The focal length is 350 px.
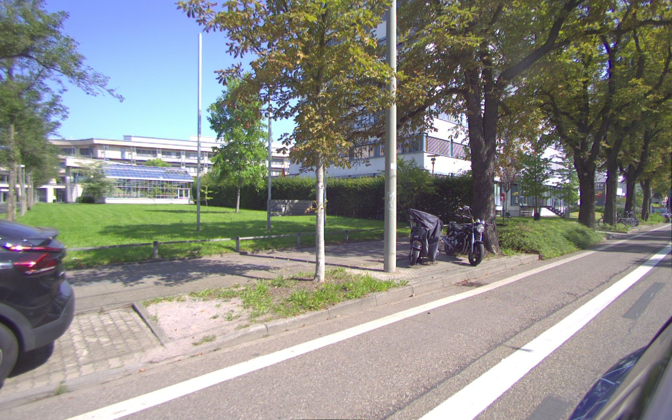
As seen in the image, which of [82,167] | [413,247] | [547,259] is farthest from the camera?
[82,167]

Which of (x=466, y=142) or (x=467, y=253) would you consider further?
(x=466, y=142)

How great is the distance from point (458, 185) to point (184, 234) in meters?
15.2

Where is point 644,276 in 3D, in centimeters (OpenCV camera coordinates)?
(650, 141, 722)

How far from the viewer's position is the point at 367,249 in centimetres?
1074

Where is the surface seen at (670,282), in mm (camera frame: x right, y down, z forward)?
(6484, 1404, 6640)

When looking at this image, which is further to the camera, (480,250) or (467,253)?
(467,253)

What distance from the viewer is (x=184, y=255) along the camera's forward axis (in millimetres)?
8664

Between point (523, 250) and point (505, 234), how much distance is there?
2.55 feet

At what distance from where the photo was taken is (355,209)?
26.6 meters

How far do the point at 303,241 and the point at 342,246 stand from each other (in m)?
1.29

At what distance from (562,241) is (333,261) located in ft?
27.9

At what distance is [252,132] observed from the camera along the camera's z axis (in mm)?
26881

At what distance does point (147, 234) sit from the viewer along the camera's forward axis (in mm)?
12488

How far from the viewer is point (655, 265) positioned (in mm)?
8542

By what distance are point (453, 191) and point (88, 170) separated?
152 feet

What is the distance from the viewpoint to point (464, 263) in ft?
28.9

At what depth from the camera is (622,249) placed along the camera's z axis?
1182cm

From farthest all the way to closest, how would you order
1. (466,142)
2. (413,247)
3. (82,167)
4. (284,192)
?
1. (82,167)
2. (284,192)
3. (466,142)
4. (413,247)

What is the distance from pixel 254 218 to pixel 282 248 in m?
12.4

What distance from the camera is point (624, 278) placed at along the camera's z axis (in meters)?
7.09

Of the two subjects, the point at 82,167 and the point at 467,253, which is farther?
the point at 82,167

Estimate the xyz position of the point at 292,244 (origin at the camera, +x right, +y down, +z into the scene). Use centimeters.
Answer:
(-123, 116, 1087)
